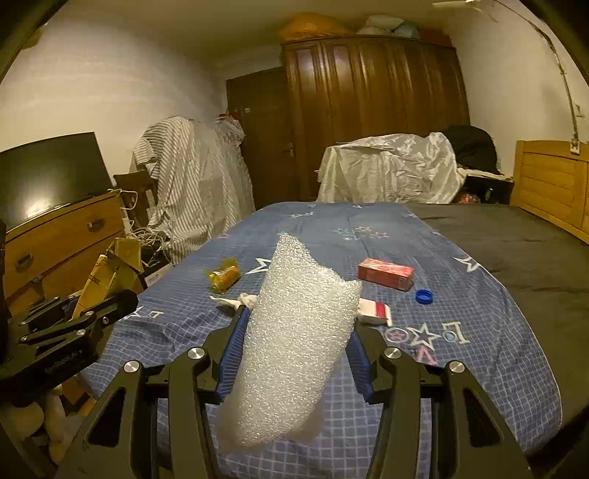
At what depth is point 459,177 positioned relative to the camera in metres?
1.20

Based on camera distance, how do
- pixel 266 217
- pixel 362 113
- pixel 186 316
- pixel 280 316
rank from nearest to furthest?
pixel 280 316, pixel 186 316, pixel 266 217, pixel 362 113

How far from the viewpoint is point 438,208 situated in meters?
1.11

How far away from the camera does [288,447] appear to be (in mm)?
147

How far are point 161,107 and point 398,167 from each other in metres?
2.00

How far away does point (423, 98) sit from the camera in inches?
63.34

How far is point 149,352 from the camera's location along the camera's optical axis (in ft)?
0.93

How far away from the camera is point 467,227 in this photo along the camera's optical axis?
0.77 m

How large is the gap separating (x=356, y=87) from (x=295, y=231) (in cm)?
175.0

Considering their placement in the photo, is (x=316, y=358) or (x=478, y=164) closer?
(x=316, y=358)

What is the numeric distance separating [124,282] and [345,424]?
25.9cm

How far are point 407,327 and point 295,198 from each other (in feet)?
8.09

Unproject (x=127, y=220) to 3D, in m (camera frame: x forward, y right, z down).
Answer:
(1.112, -1.017, -0.135)

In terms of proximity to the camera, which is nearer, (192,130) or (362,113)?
(192,130)

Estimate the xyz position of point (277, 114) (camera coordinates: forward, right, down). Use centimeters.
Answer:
(241.0, -19.7, -147.8)

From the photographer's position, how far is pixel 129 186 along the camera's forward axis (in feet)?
3.96

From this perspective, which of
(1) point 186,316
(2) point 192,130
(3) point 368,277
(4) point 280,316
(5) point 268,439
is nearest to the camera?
(5) point 268,439

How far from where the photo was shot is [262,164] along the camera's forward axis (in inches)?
103.60

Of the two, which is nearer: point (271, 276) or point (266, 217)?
point (271, 276)

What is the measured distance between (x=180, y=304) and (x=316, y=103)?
2.07m

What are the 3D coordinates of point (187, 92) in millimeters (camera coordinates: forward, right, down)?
(1798, -1091, -1530)

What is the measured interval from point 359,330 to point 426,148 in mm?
1876

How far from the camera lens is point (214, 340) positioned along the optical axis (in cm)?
8.4
